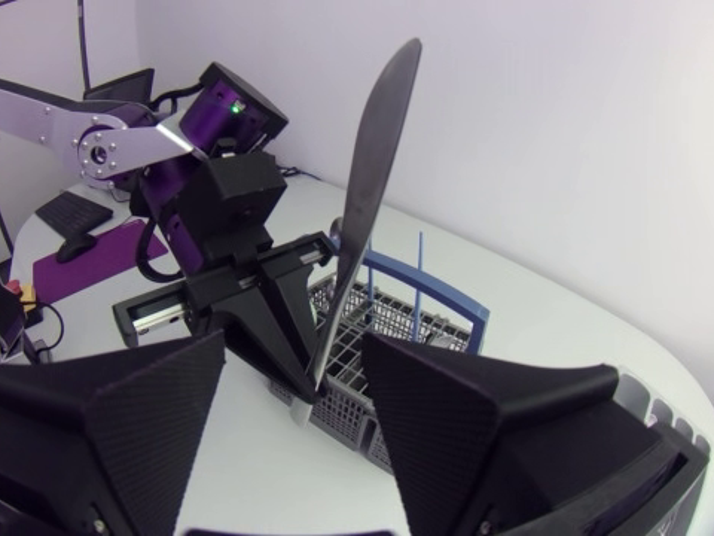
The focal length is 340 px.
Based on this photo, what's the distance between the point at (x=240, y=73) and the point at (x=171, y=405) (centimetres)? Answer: about 141.0 centimetres
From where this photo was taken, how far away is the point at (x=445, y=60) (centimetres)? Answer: about 64.8 centimetres
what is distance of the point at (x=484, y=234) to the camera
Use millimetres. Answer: about 781 millimetres
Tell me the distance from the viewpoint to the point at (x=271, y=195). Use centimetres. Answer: about 17.6 centimetres
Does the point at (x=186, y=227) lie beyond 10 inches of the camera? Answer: no
